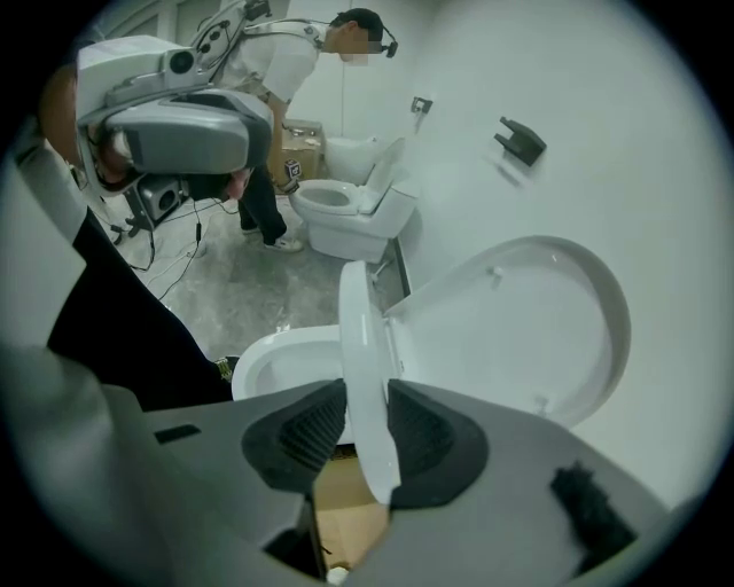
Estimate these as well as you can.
Q1. Figure out whether the bowl at pixel column 282, row 358 or the raised lid at pixel column 522, row 334 is nearer the camera.
A1. the raised lid

Q2. Depth to the surface at column 229, row 251, please.
A2. 103.0 centimetres

Q3. Could you check if the surface at column 315, row 225 is closer to the camera than 80 centimetres? Write 1 for yes and 0 for no.
A3. 0

Q4. Say the depth of the surface at column 489, row 268.
A4. 30.6 centimetres

Q5. depth of the surface at column 462, row 362
A5. 34.2 centimetres

